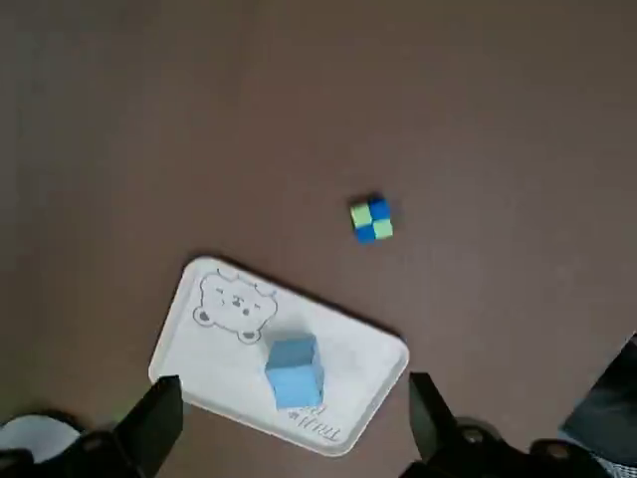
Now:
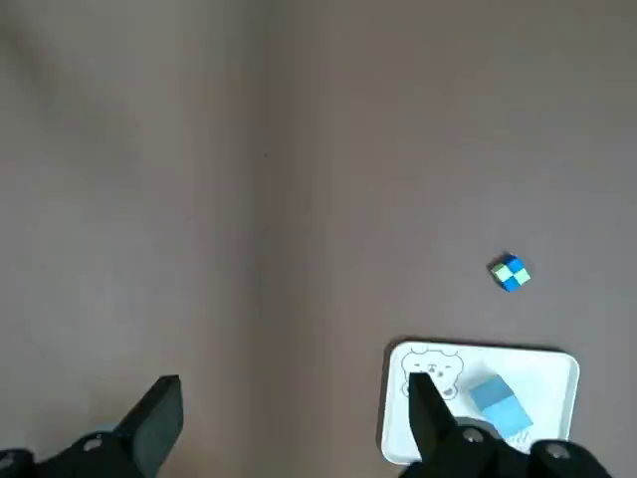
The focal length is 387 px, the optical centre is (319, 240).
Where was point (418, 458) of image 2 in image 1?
[193, 393]
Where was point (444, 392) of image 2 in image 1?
[244, 334]
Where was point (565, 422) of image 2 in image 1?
[370, 407]
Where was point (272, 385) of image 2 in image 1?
[27, 254]
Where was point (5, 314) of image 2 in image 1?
out of view
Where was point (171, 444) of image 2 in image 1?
on the gripper
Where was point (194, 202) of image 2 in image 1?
out of view
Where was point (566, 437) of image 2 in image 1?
[365, 422]
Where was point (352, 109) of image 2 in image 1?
out of view
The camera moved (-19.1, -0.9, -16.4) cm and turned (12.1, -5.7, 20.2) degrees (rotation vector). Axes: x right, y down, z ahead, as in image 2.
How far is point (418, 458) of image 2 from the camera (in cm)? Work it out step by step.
Same point in image 1: (193, 393)
Lens distortion: small
With the camera's turn undone = (193, 393) rotated by (-12.1, 5.7, -20.2) degrees = (302, 524)
Shift in x = 302 − 418 = -116 px
Pixels from centre = 302 − 319 = -17 px
Depth = (focal length × move right − pixels from centre × move ahead) ÷ shift = (387 × (-19.1) − (-17) × (-16.4)) ÷ (-116) = (-7391.7 − 278.8) ÷ (-116) = -7670.5 ÷ (-116) = 66.1 cm
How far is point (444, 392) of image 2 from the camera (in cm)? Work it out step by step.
Same point in image 1: (244, 334)
Lens distortion: small
With the camera's turn undone = (244, 334) rotated by (-12.1, 5.7, -20.2) degrees = (333, 439)
Shift in x = 333 − 444 = -111 px
Pixels from centre = 333 − 319 = 14 px
Depth = (focal length × move right − pixels from centre × move ahead) ÷ shift = (387 × (-19.1) − 14 × (-16.4)) ÷ (-111) = (-7391.7 − (-229.6)) ÷ (-111) = -7162.1 ÷ (-111) = 64.5 cm
